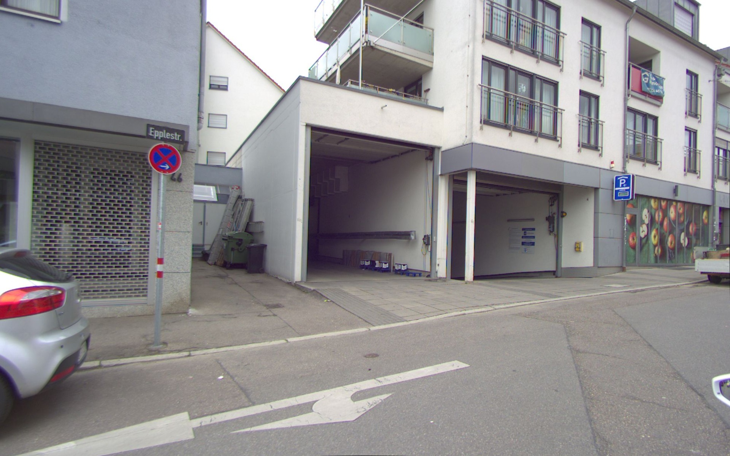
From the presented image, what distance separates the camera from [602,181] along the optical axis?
15.6 meters

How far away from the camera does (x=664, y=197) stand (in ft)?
59.5

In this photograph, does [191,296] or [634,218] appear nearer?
[191,296]

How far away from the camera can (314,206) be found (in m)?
24.5

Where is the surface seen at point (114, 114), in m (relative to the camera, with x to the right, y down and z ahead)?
(-4.44, -1.96, 6.57)

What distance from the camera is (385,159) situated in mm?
16634

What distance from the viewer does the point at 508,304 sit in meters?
8.35

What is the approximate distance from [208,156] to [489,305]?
2581cm

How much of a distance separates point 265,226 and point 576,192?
42.7ft

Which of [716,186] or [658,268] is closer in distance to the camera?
[658,268]

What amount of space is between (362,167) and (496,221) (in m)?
7.64

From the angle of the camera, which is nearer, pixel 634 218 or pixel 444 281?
pixel 444 281

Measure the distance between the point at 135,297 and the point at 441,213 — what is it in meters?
9.79

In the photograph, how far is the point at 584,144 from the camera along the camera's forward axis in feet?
49.9

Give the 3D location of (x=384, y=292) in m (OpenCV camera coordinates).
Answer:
(0.42, 1.46, 9.15)

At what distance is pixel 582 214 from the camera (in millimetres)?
15767

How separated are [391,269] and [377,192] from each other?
144 inches

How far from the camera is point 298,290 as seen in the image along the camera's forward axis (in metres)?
9.91

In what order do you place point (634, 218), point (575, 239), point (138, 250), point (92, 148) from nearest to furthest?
1. point (92, 148)
2. point (138, 250)
3. point (575, 239)
4. point (634, 218)

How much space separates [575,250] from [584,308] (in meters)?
9.38

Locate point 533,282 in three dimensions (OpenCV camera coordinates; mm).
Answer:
(5335, 1609, 12074)

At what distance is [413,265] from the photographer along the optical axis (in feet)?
47.8

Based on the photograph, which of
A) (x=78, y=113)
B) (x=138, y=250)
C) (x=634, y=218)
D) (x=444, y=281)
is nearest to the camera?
(x=78, y=113)
